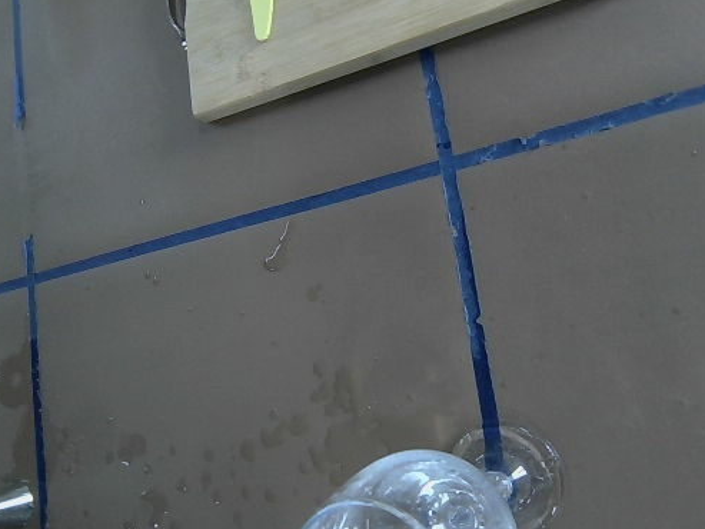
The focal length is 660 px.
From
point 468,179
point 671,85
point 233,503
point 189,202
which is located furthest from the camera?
point 189,202

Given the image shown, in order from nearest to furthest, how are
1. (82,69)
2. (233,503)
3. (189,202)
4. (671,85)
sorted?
(671,85) < (233,503) < (189,202) < (82,69)

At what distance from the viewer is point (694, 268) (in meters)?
0.36

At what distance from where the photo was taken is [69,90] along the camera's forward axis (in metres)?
0.60

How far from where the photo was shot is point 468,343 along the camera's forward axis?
1.365ft

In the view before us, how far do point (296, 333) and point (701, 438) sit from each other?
259mm

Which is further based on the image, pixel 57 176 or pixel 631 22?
pixel 57 176

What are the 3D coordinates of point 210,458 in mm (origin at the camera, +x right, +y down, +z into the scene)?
(-106, 145, 494)

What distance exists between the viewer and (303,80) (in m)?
0.47

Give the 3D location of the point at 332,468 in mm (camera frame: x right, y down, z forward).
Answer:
(-14, 139, 450)

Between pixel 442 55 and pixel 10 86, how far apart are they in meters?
0.44

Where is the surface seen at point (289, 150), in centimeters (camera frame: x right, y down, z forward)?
(-4.7, -8.4, 48.9)

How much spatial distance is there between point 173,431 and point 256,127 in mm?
243

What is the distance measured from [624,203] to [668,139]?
0.04 m

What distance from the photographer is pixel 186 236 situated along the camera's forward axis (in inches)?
20.66

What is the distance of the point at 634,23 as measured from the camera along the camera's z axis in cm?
39.0

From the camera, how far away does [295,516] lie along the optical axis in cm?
45.8

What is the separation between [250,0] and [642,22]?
272 mm

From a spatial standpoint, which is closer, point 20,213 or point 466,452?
point 466,452

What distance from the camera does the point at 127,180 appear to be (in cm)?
55.9

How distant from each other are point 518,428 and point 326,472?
136 mm

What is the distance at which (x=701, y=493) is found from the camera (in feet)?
1.15
